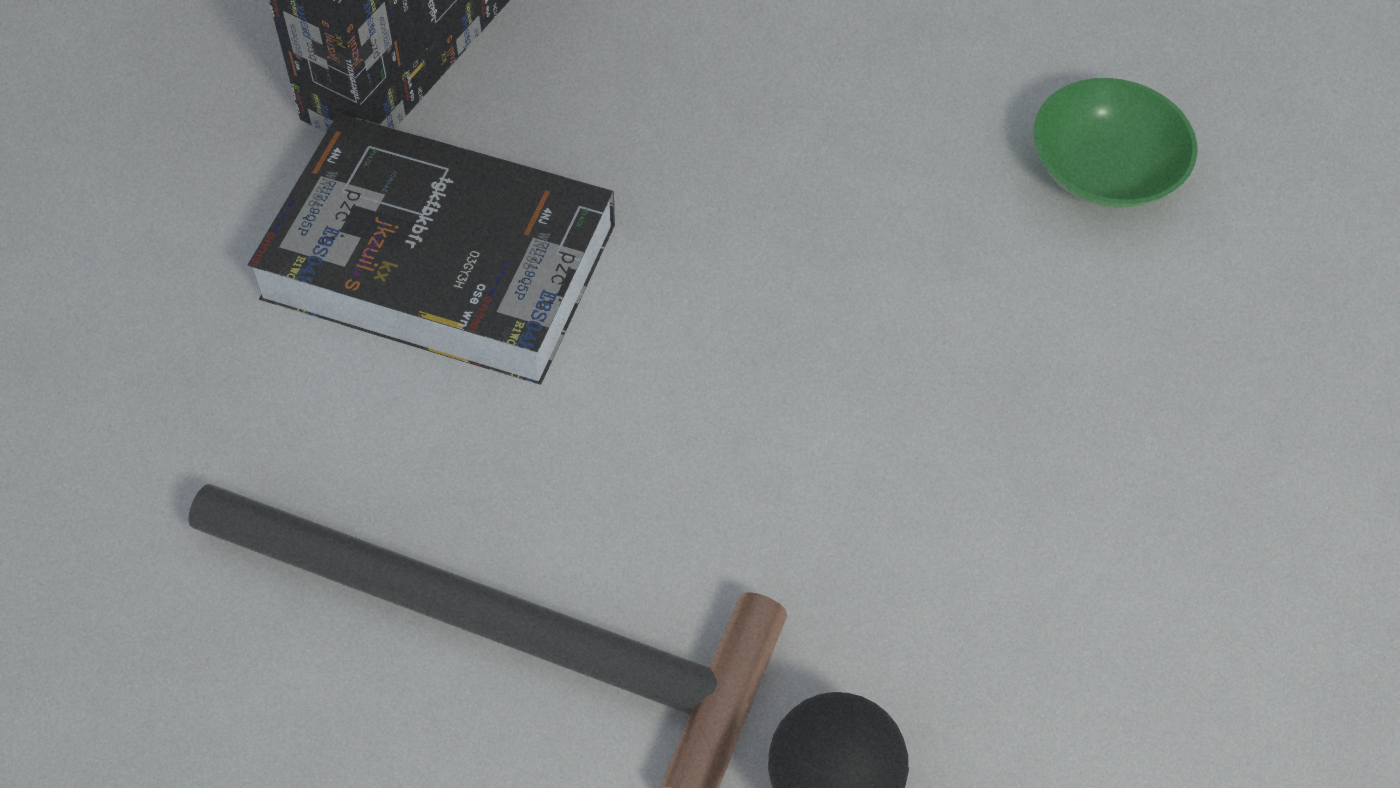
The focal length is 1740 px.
(1) please estimate depth for the bowl at pixel (1114, 142)
(A) 175.2 centimeters (B) 107.5 centimeters
Solution: (B)
(2) please estimate depth for the book at pixel (436, 247)
(A) 98.5 centimeters (B) 41.2 centimeters (C) 63.7 centimeters
Solution: (A)
(3) please estimate depth for the hammer at pixel (530, 626)
(A) 48.7 centimeters (B) 87.2 centimeters
Solution: (B)
(4) please estimate depth for pixel (784, 763)
(A) 80.9 centimeters (B) 131.9 centimeters
Solution: (A)
(5) please estimate depth for pixel (411, 336)
(A) 24.3 centimeters (B) 98.4 centimeters (C) 61.7 centimeters (D) 38.7 centimeters
Solution: (B)
(6) please estimate depth for pixel (1187, 717)
(A) 61.6 centimeters (B) 88.0 centimeters
Solution: (B)
(7) Given 44 centimeters, is pixel (1119, 146) nearer the camera than that?
(A) Yes (B) No
Solution: (B)
(8) Find the depth of pixel (332, 109).
(A) 54.0 centimeters (B) 104.5 centimeters (C) 202.2 centimeters (D) 391.1 centimeters
Solution: (B)
